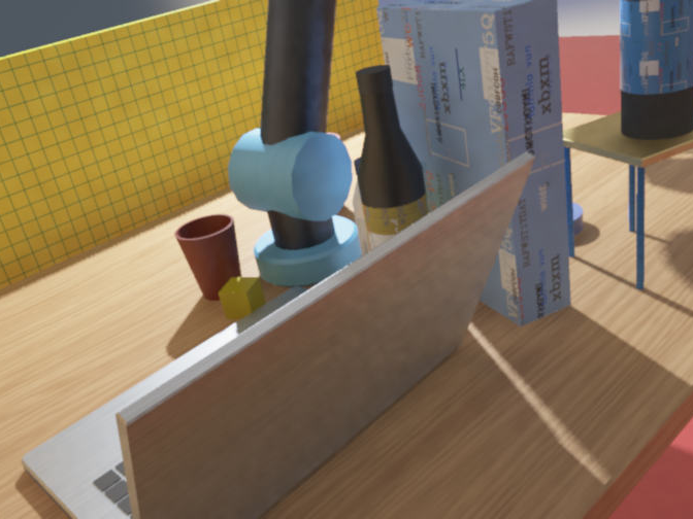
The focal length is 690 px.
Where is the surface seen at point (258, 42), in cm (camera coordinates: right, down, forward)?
(-15.2, -37.3, 117.4)

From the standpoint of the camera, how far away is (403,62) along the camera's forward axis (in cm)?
63.5

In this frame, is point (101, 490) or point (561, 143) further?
point (561, 143)

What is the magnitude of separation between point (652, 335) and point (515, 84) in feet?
0.764

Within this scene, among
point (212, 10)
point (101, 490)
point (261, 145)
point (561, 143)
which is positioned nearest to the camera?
point (101, 490)

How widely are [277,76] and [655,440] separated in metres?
0.482

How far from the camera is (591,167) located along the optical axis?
0.908 meters

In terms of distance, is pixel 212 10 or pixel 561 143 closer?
pixel 561 143

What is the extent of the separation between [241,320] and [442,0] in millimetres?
354

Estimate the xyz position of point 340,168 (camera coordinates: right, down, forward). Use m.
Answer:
(-0.006, -0.099, 0.741)

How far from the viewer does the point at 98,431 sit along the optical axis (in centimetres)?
56.2

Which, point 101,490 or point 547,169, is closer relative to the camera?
point 101,490

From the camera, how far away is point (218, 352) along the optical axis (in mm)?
306

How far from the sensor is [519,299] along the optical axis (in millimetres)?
598

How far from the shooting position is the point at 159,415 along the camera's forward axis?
0.946 feet

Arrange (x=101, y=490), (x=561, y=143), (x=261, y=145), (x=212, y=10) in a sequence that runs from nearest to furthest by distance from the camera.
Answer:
1. (x=101, y=490)
2. (x=561, y=143)
3. (x=261, y=145)
4. (x=212, y=10)

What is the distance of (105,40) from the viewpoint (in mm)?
996

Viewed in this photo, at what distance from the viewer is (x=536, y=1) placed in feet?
1.659

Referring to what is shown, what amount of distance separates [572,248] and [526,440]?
0.904ft

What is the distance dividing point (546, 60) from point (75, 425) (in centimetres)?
48.4

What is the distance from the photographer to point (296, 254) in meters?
0.748

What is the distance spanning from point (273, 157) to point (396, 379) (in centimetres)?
30.1

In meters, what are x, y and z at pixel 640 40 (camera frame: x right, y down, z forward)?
(0.239, -0.178, 0.568)
